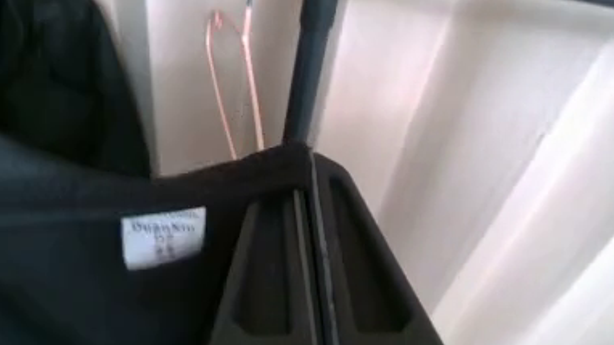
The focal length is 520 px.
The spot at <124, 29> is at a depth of 59 centimetres.
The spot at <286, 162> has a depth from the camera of 11 centimetres.
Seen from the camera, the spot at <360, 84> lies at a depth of 59 centimetres.
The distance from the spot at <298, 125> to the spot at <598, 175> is 44 centimetres.
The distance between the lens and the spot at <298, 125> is 39 centimetres.
